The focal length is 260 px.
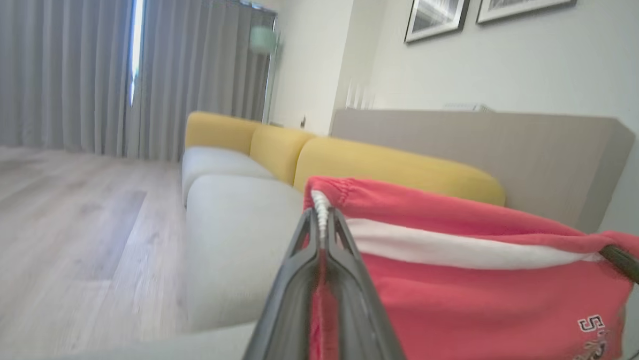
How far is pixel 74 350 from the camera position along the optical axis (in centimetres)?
66.3

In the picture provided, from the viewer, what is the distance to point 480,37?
132.4 cm

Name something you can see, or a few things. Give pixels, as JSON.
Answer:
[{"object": "garment", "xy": [476, 312]}]

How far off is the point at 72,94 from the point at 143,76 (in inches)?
28.14

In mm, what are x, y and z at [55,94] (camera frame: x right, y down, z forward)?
(-2742, -894, 2650)

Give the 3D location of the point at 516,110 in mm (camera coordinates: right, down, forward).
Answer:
(866, -308, 1141)

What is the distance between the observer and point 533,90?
1.090 meters

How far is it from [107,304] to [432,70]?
1900 mm

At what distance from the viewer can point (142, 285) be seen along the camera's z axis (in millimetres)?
970

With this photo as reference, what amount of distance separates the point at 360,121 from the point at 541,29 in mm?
932

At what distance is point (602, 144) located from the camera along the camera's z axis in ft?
2.244

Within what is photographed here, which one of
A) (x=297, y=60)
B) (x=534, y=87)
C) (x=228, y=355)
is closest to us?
(x=228, y=355)

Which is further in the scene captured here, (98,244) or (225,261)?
(98,244)

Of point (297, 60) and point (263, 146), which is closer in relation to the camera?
point (263, 146)

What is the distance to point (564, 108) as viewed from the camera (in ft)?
3.243

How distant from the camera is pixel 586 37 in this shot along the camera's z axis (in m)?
0.942

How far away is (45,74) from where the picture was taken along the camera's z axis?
2.541 meters

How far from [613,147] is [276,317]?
3.497 feet
